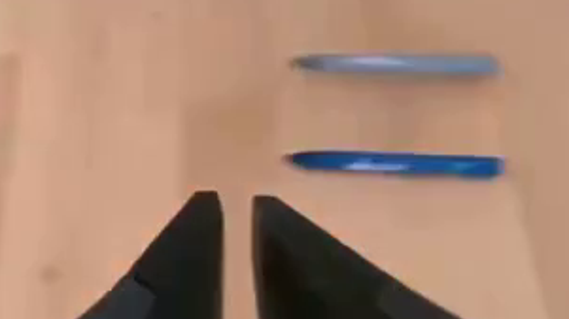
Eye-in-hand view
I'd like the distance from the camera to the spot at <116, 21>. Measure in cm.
32.5 centimeters
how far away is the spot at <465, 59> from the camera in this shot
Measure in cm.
29.7 centimeters
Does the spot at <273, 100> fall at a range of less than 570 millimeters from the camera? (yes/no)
yes
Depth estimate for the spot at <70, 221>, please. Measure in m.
0.284 meters
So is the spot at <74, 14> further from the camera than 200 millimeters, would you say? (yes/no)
yes
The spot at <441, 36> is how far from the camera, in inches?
11.9 inches
